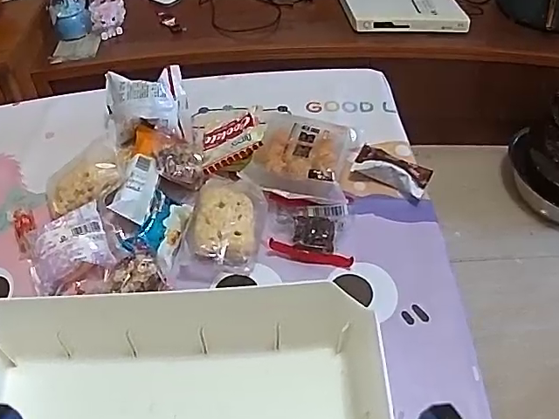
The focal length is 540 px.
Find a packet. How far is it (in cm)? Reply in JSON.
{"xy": [380, 167], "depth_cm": 53.1}
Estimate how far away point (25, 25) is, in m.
1.257
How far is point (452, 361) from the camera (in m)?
0.417
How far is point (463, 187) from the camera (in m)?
1.416
